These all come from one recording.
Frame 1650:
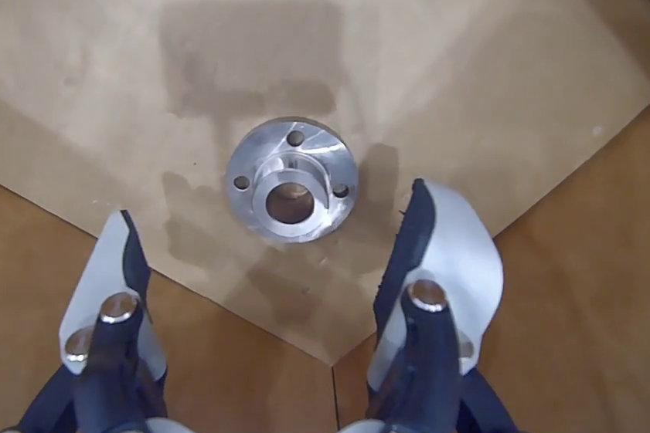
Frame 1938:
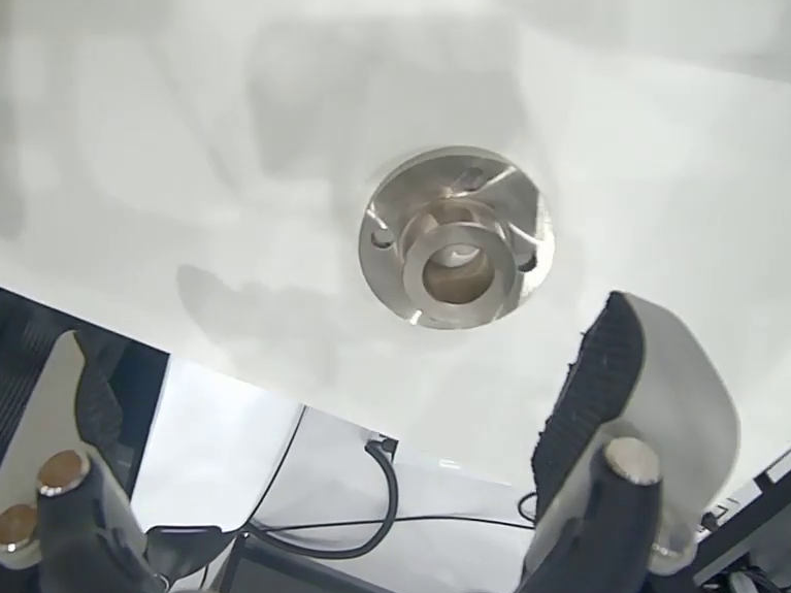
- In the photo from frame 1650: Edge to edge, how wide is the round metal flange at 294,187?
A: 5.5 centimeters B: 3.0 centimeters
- A
